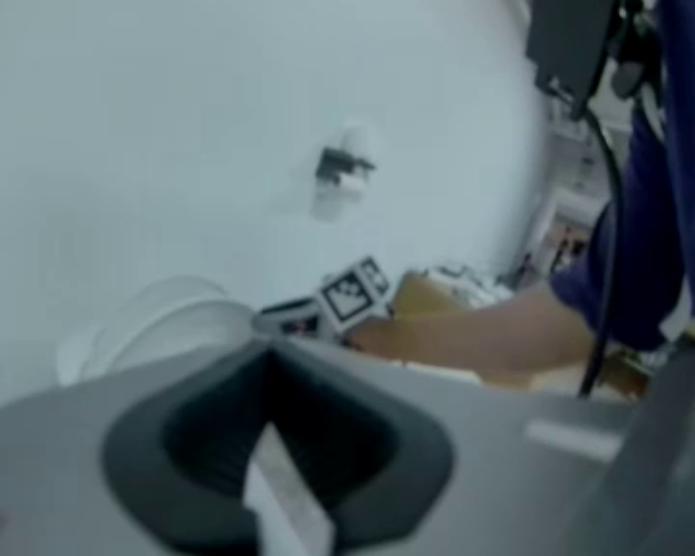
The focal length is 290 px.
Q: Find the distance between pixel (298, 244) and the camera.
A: 94.7 centimetres.
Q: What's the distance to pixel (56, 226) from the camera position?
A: 40.2 centimetres.
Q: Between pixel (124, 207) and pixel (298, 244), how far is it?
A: 55.4 centimetres.
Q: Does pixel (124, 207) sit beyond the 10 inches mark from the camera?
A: Yes.
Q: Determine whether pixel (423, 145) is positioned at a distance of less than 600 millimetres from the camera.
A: No.
